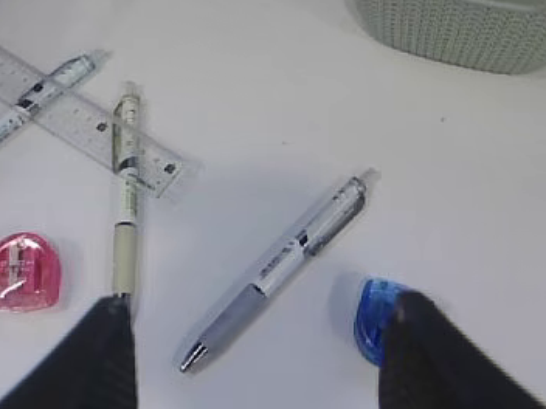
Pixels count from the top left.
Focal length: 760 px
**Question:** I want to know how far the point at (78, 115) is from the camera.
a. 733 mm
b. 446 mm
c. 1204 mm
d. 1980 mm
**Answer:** b. 446 mm

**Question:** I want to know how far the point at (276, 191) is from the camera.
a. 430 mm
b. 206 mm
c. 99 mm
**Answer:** a. 430 mm

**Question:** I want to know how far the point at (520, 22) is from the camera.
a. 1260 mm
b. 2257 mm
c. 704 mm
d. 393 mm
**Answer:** d. 393 mm

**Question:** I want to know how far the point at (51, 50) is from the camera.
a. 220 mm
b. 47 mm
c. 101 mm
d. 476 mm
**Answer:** d. 476 mm

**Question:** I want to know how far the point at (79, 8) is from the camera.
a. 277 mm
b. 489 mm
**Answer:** b. 489 mm

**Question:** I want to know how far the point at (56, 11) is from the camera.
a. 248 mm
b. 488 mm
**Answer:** b. 488 mm

